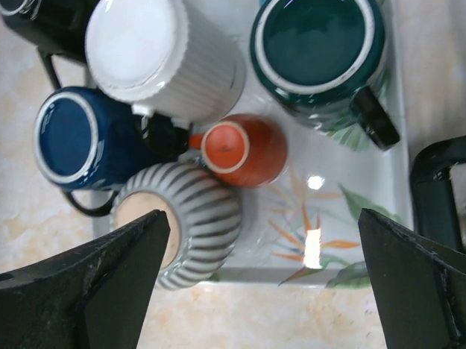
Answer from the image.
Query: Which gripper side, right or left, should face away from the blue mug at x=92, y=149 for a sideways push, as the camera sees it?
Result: right
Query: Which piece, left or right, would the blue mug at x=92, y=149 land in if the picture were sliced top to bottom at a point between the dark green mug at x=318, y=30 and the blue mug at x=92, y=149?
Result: left
